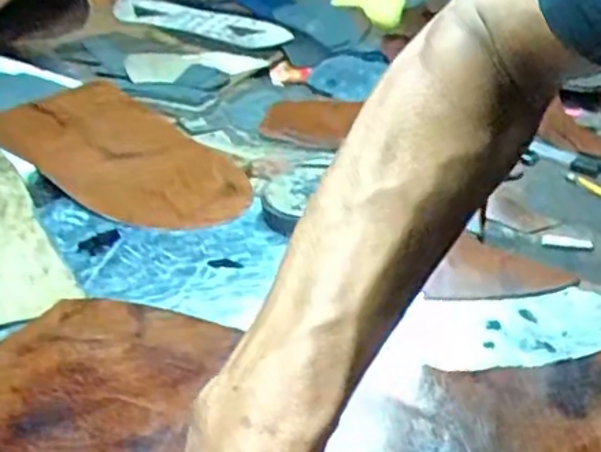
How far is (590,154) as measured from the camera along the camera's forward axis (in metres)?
0.834

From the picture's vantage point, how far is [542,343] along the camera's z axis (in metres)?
0.526

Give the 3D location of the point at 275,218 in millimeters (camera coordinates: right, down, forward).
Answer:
(-20, -6, 638)

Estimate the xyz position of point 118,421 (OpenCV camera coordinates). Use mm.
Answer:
(-111, 119, 469)

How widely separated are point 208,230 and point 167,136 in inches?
6.43

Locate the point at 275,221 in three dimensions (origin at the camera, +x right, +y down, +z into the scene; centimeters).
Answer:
(-2.0, -0.4, 63.7)

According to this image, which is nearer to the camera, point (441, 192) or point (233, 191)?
point (441, 192)

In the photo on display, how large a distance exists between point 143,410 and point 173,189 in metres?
0.272

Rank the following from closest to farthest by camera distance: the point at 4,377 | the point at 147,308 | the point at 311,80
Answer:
the point at 4,377, the point at 147,308, the point at 311,80

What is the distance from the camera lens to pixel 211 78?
0.942m

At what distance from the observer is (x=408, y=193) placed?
0.325 m

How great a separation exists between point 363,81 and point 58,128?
40.6cm

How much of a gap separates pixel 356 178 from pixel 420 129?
3.5 cm

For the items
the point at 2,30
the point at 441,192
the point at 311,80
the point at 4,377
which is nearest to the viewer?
the point at 441,192

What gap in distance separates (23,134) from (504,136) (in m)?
0.526

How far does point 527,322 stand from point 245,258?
22.2 cm

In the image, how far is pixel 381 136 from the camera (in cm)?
33.7

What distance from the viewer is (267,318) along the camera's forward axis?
31.3cm

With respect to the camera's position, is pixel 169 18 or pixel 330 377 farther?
pixel 169 18

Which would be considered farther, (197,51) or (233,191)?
(197,51)

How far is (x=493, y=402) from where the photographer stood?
48.4cm

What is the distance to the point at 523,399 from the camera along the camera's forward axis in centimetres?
48.3

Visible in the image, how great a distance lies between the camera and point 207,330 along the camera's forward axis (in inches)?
21.35
